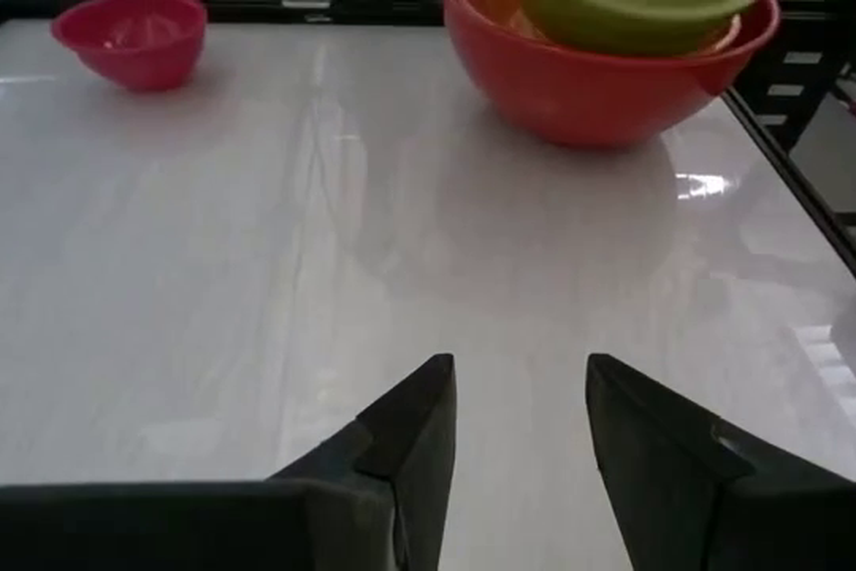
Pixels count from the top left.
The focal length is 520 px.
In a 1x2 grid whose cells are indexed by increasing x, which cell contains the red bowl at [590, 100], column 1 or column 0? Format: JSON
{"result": "column 1"}
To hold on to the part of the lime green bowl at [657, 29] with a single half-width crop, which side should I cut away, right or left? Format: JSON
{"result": "left"}
